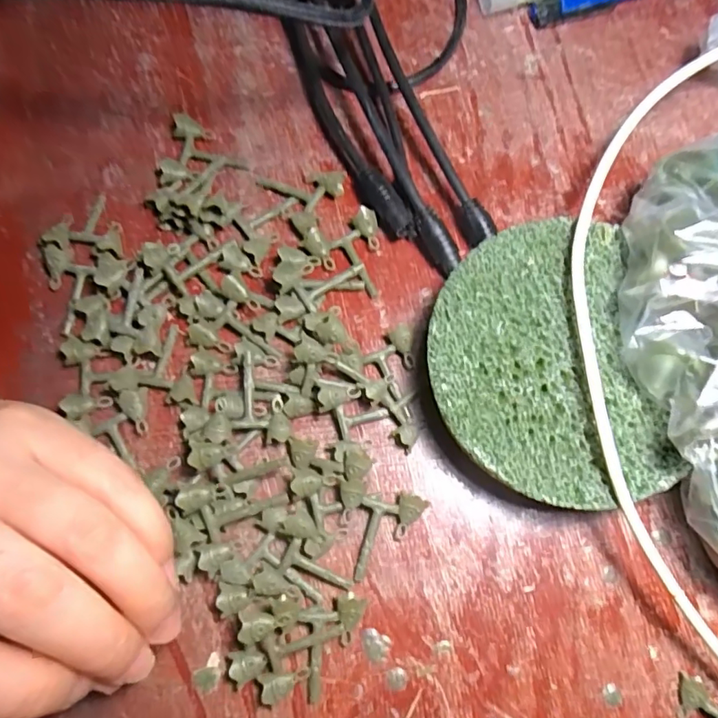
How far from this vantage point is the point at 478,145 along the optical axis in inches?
9.76

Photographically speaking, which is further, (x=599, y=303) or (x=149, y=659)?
(x=599, y=303)

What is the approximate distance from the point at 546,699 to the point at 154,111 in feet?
0.985

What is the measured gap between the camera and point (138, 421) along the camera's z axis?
21.1cm

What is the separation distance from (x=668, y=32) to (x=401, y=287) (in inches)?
7.46

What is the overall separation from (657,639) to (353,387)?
148 mm

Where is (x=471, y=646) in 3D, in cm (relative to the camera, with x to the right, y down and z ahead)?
(4.2, 10.6, 18.2)

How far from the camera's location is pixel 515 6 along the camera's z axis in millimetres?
265

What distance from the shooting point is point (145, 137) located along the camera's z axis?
25.7 cm

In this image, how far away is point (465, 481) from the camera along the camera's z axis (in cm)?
20.3

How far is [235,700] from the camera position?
0.594 ft

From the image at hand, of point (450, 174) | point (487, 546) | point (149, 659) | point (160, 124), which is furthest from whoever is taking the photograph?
point (160, 124)

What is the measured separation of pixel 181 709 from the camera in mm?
182

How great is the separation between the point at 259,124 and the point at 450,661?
0.245 metres

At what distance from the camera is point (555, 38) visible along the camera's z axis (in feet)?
0.867

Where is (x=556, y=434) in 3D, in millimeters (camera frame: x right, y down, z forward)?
(71, 28, 181)

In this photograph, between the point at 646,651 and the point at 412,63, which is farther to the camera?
the point at 412,63

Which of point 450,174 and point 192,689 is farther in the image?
point 450,174

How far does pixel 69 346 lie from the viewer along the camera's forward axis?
0.719 ft

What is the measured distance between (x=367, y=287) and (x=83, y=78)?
6.92 inches

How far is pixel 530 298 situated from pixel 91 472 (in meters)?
0.159

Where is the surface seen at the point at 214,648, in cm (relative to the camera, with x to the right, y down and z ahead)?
(-5.2, 10.7, 18.7)

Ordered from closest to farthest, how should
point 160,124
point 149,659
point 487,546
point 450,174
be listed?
point 149,659, point 487,546, point 450,174, point 160,124
